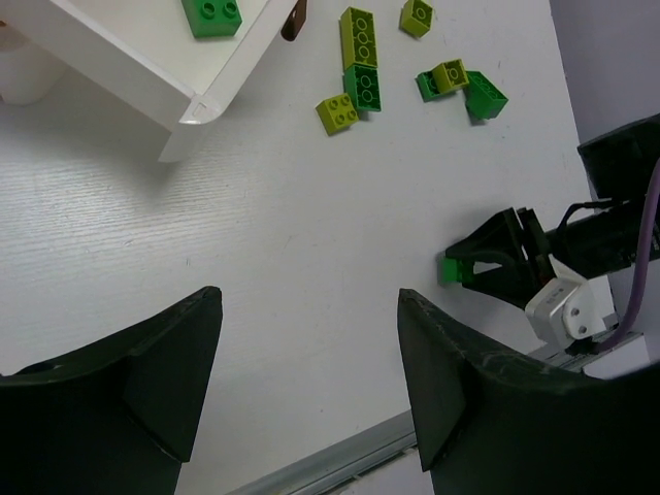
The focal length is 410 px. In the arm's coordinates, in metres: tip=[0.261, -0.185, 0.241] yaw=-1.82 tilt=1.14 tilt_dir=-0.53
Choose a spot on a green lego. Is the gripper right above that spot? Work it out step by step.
Green lego: pixel (211, 18)
Where the gripper would land: (183, 311)
Gap right in the picture ≈ -0.016 m, ignoring height (the point only appears right of the landing spot because of the viewpoint)
Gap up in the picture ≈ 0.193 m
Picture right, in the arm's axes = (cos(yaw), sin(yaw)) = (cos(-1.82), sin(-1.82)) = (-0.247, -0.969)
Picture up, in the arm's axes = (-sin(yaw), cos(yaw)) = (0.969, -0.247)
Move = gap right × picture right + gap up × picture up = -0.016 × (-0.247, -0.969) + 0.193 × (0.969, -0.247) = (0.191, -0.032) m
New position = tip + move = (0.261, -0.185) + (0.191, -0.032) = (0.452, -0.217) m
Distance to move = √(0.191² + (-0.032)²) = 0.194 m
Lined up (within 0.02 m)? 0.194 ≥ 0.02, so no
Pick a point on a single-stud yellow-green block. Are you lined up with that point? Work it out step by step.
Single-stud yellow-green block: pixel (337, 113)
Where the gripper would land: (183, 311)
Gap right in the picture ≈ 0.134 m
Gap up in the picture ≈ 0.202 m
Picture right, in the arm's axes = (cos(yaw), sin(yaw)) = (cos(-1.82), sin(-1.82)) = (-0.247, -0.969)
Picture up, in the arm's axes = (-sin(yaw), cos(yaw)) = (0.969, -0.247)
Move = gap right × picture right + gap up × picture up = 0.134 × (-0.247, -0.969) + 0.202 × (0.969, -0.247) = (0.163, -0.180) m
New position = tip + move = (0.261, -0.185) + (0.163, -0.180) = (0.424, -0.365) m
Distance to move = √(0.163² + (-0.180)²) = 0.243 m
Lined up (within 0.02 m)? 0.243 ≥ 0.02, so no
